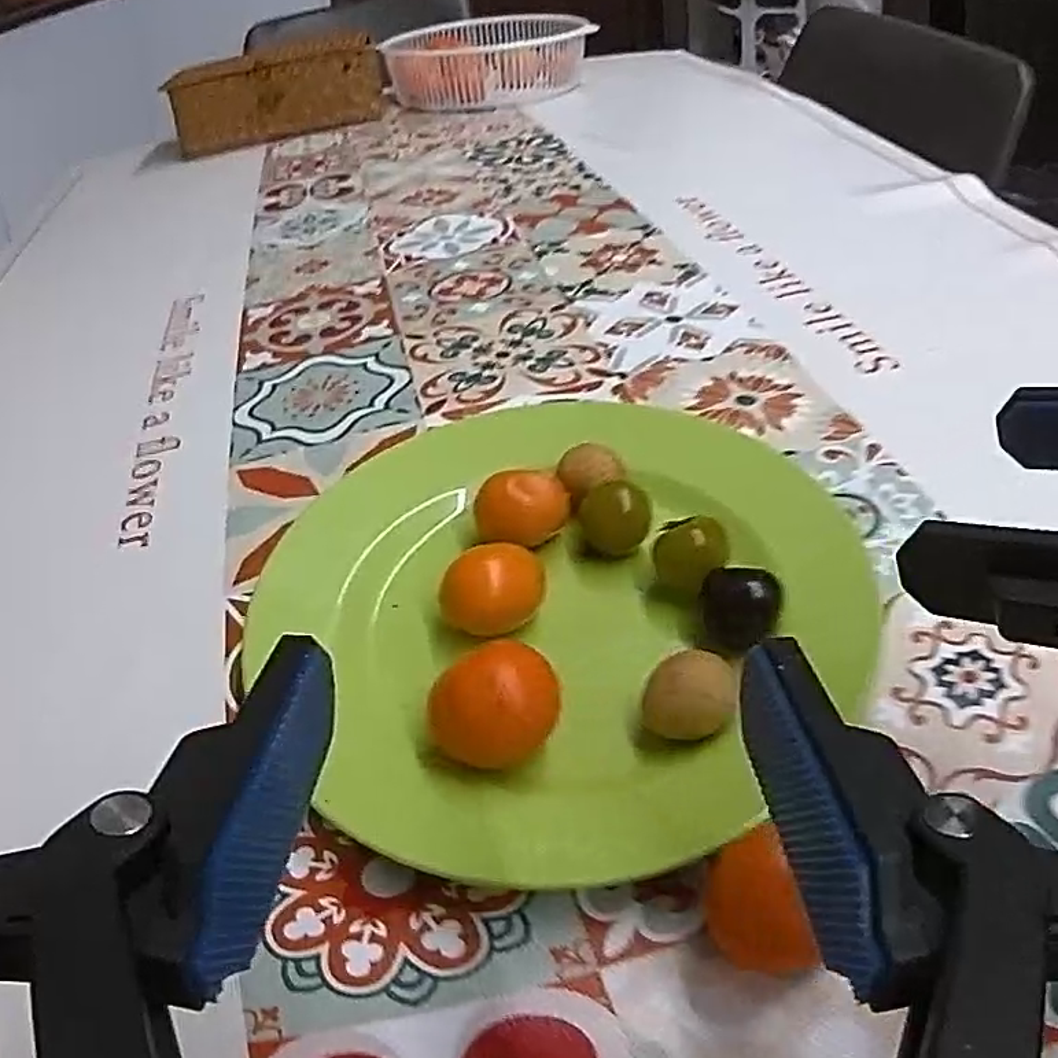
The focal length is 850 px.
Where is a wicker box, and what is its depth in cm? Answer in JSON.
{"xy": [313, 84], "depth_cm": 88.6}
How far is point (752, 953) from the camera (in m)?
0.170
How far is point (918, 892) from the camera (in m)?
0.069
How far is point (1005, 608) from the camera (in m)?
0.119
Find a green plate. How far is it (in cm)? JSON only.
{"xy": [611, 802], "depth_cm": 22.1}
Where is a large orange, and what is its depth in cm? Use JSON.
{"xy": [496, 703], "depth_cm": 22.4}
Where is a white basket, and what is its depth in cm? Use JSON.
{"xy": [459, 65], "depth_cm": 86.3}
